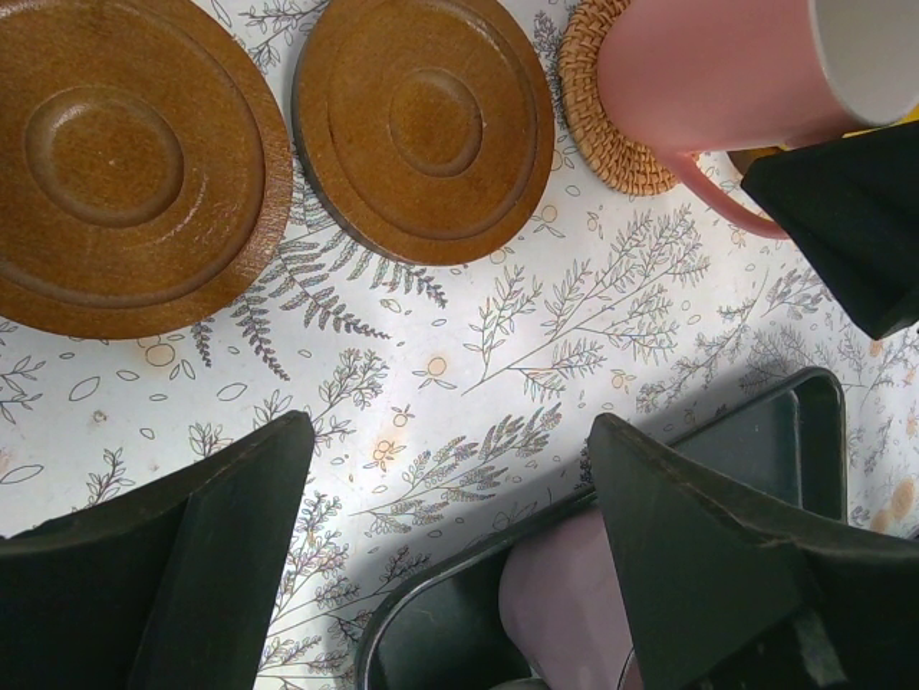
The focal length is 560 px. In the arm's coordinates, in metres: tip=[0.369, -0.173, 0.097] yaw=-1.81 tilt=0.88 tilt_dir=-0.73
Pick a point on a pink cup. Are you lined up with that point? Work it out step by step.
Pink cup: pixel (697, 75)
Going straight down, the gripper lands at: (346, 376)
Gap right in the picture ≈ 0.109 m
Gap up in the picture ≈ 0.112 m
Picture right, in the arm's axes = (cos(yaw), sin(yaw)) = (cos(-1.81), sin(-1.81)) = (-0.237, -0.972)
Picture up, in the arm's axes = (-sin(yaw), cos(yaw)) = (0.972, -0.237)
Move = gap right × picture right + gap up × picture up = 0.109 × (-0.237, -0.972) + 0.112 × (0.972, -0.237) = (0.083, -0.132) m
Target = tip + move = (0.369, -0.173) + (0.083, -0.132) = (0.452, -0.305) m
Length of the move = √(0.083² + (-0.132)²) = 0.156 m
Lined up (within 0.02 m)? 0.156 ≥ 0.02, so no
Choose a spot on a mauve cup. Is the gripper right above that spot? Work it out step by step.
Mauve cup: pixel (560, 600)
Going straight down, the gripper lands at: (346, 376)
Gap right in the picture ≈ 0.073 m
Gap up in the picture ≈ -0.093 m
Picture right, in the arm's axes = (cos(yaw), sin(yaw)) = (cos(-1.81), sin(-1.81)) = (-0.237, -0.972)
Picture up, in the arm's axes = (-sin(yaw), cos(yaw)) = (0.972, -0.237)
Move = gap right × picture right + gap up × picture up = 0.073 × (-0.237, -0.972) + (-0.093) × (0.972, -0.237) = (-0.108, -0.049) m
Target = tip + move = (0.369, -0.173) + (-0.108, -0.049) = (0.261, -0.222) m
Length of the move = √((-0.108)² + (-0.049)²) = 0.119 m
Lined up (within 0.02 m)? 0.119 ≥ 0.02, so no
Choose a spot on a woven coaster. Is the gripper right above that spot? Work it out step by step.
Woven coaster: pixel (621, 161)
Going straight down, the gripper lands at: (346, 376)
Gap right in the picture ≈ 0.133 m
Gap up in the picture ≈ 0.094 m
Picture right, in the arm's axes = (cos(yaw), sin(yaw)) = (cos(-1.81), sin(-1.81)) = (-0.237, -0.972)
Picture up, in the arm's axes = (-sin(yaw), cos(yaw)) = (0.972, -0.237)
Move = gap right × picture right + gap up × picture up = 0.133 × (-0.237, -0.972) + 0.094 × (0.972, -0.237) = (0.060, -0.152) m
Target = tip + move = (0.369, -0.173) + (0.060, -0.152) = (0.429, -0.325) m
Length of the move = √(0.060² + (-0.152)²) = 0.163 m
Lined up (within 0.02 m)? 0.163 ≥ 0.02, so no
